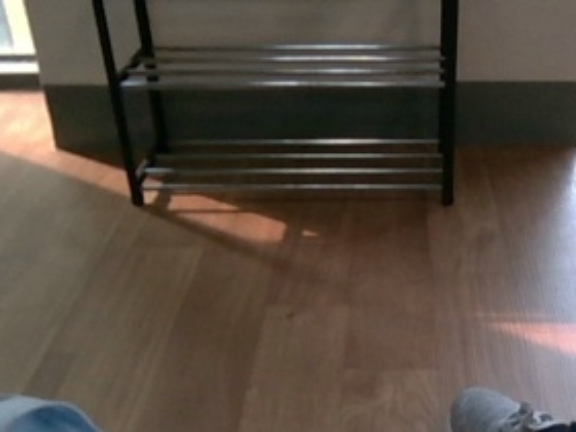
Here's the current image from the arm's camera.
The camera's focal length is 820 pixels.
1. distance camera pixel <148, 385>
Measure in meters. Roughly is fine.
0.91 m.
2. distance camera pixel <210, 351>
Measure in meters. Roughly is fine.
0.96 m.
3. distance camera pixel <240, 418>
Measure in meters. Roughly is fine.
0.85 m.
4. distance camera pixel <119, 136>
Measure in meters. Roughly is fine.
1.39 m.
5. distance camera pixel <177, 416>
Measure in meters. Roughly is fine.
0.86 m.
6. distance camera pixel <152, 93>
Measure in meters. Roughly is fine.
1.45 m.
